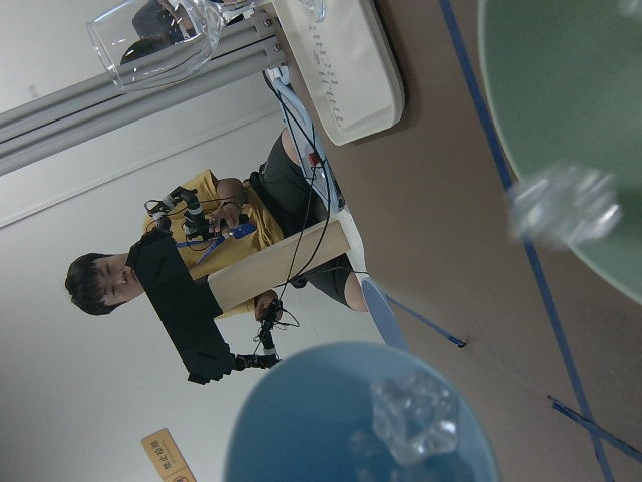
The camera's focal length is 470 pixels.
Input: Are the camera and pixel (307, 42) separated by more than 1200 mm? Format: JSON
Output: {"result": false}
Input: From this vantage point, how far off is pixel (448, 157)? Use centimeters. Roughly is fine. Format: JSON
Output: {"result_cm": 33}
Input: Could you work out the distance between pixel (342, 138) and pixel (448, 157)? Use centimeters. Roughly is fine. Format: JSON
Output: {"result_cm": 20}
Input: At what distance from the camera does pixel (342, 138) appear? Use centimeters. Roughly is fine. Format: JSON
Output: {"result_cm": 51}
